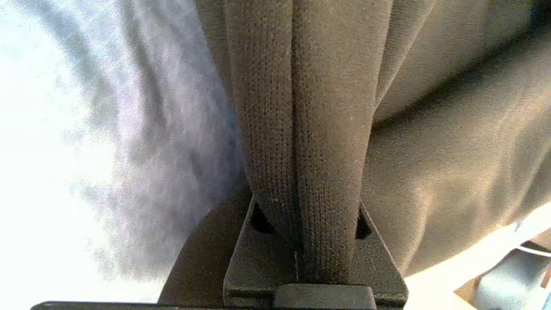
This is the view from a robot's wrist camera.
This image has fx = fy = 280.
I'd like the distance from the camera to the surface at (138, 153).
12.0 cm.

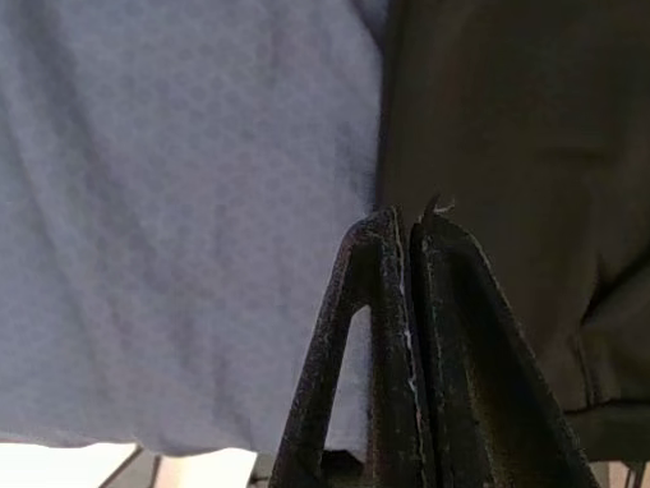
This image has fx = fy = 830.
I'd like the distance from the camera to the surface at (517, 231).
33.0 cm.

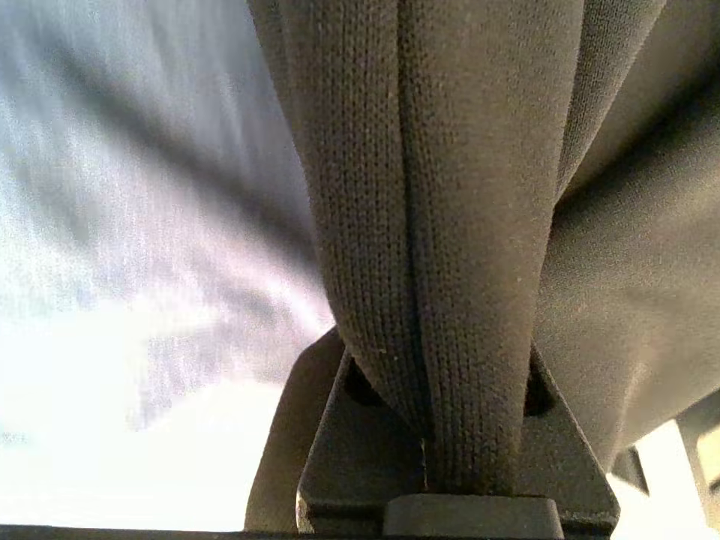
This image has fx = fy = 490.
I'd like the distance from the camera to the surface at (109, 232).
15.1 cm.

